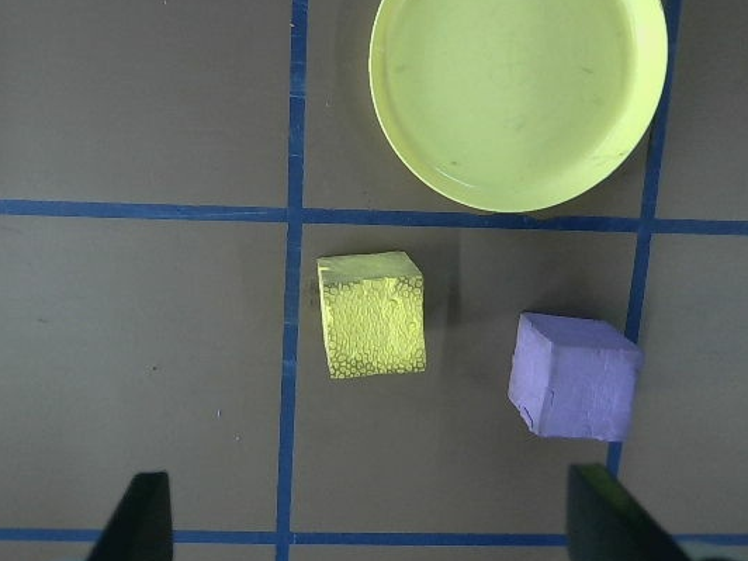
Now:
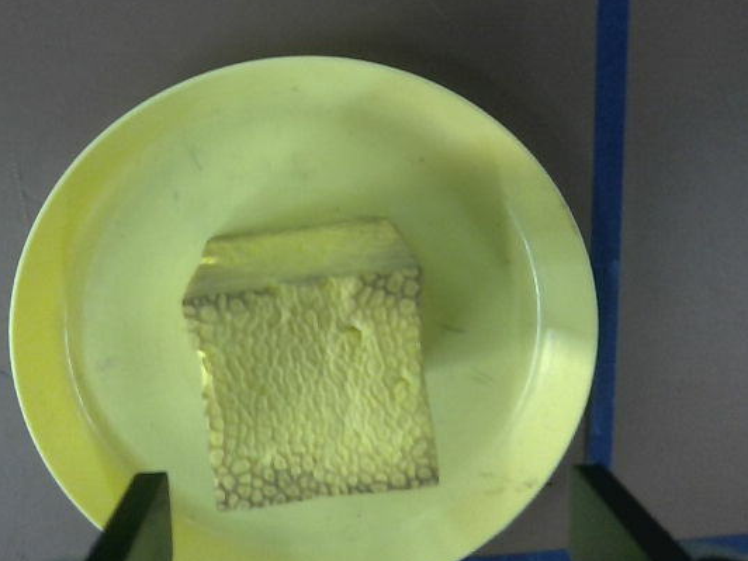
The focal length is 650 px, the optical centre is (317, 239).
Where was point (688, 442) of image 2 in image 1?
[704, 157]
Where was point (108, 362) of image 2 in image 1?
[403, 68]
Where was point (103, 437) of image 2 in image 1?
[394, 110]
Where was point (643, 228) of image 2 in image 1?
[691, 27]
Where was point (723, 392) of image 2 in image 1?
[725, 129]
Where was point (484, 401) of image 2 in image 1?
[599, 114]
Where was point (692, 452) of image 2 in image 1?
[705, 163]
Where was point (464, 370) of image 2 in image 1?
[590, 95]
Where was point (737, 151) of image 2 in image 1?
out of view
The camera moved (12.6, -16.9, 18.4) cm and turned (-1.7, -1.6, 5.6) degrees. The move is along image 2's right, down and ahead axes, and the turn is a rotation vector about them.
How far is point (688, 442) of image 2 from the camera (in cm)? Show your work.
In image 1: (704, 157)
Lens distortion: small
Corrected for the turn = (704, 157) rotated by (1.7, 1.6, -5.6) degrees = (720, 97)
Parallax in y = 97 - 442 = -345 px
Pixels from centre = 97 - 239 = -142 px
Depth = (focal length * move down - pixels from centre * move ahead) / parallax = (650 * (-16.9) - (-142) * 18.4) / (-345) = (-10985 - (-2612.8)) / (-345) = -8372.2 / (-345) = 24.3 cm
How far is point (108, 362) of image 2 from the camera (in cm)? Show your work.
In image 1: (403, 68)
Lens distortion: small
Corrected for the turn = (403, 68) rotated by (1.7, 1.6, -5.6) degrees = (404, 38)
Parallax in y = 38 - 362 = -324 px
Pixels from centre = 38 - 239 = -201 px
Depth = (focal length * move down - pixels from centre * move ahead) / parallax = (650 * (-16.9) - (-201) * 18.4) / (-324) = (-10985 - (-3698.4)) / (-324) = -7286.6 / (-324) = 22.5 cm
